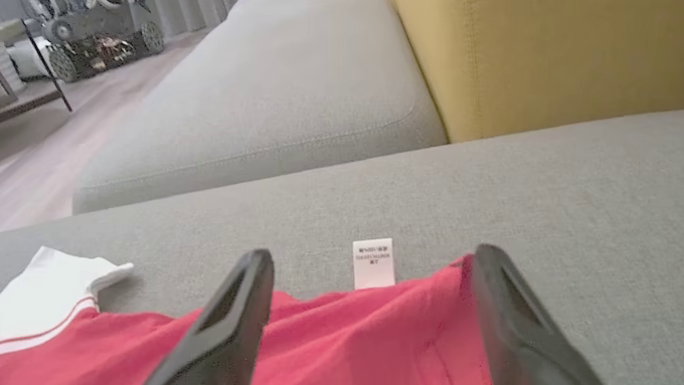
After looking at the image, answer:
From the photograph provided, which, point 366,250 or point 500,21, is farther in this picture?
point 500,21

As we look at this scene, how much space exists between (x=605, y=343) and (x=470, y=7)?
417 mm

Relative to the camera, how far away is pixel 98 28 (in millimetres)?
3216

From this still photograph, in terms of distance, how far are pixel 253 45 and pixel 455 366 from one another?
940 millimetres

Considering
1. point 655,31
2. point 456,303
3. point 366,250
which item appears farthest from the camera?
point 655,31

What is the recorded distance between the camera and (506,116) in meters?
0.604

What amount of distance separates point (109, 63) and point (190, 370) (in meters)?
3.548

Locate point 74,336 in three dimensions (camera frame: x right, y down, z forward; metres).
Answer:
(-0.174, 0.094, 0.325)

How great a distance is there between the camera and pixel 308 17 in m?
1.224

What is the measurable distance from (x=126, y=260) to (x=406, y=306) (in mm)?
273

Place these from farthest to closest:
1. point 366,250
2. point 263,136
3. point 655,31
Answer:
point 263,136, point 655,31, point 366,250

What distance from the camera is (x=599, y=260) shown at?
29.6 centimetres

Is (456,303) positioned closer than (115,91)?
Yes

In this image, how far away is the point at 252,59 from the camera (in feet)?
3.187

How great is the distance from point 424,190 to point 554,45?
27.2 centimetres

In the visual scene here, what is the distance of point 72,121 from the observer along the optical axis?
237.5 centimetres

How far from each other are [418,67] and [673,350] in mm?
741

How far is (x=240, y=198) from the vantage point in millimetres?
484

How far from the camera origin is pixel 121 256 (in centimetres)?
43.0

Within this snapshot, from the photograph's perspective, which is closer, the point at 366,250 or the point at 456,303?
the point at 456,303

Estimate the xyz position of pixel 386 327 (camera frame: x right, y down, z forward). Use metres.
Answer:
(0.023, 0.069, 0.248)

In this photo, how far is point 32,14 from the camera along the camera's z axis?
361.9cm

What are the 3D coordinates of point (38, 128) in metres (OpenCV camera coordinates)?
(-1.431, -0.302, 2.419)
